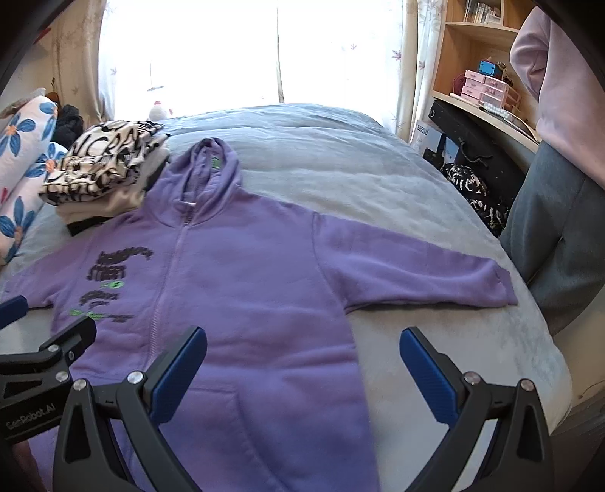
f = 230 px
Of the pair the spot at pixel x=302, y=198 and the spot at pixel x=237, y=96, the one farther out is the spot at pixel x=237, y=96.
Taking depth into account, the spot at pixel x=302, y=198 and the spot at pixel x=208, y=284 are 24.3 cm apart.
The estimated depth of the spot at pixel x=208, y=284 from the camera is 28.1 cm.
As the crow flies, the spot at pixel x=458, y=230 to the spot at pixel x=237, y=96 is 112.3 cm.
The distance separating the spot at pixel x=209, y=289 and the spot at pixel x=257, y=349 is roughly 10.3 cm.
